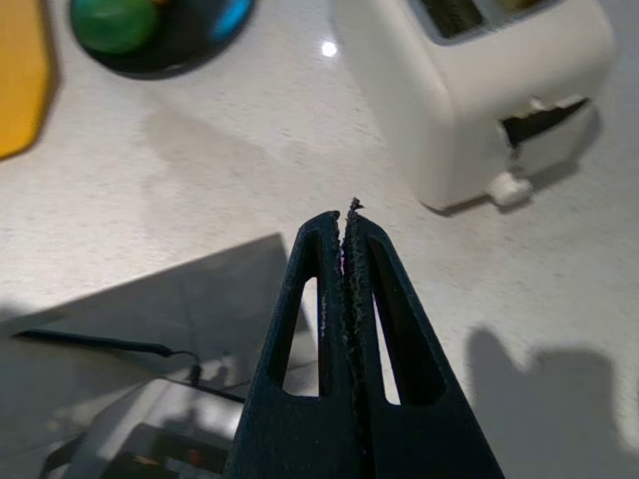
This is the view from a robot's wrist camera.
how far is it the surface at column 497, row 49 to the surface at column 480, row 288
7.7 in
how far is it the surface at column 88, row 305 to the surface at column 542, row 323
15.3 in
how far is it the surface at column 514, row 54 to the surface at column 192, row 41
13.3 in
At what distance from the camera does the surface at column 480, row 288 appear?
18.0 in
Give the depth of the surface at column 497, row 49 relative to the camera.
13.3 in
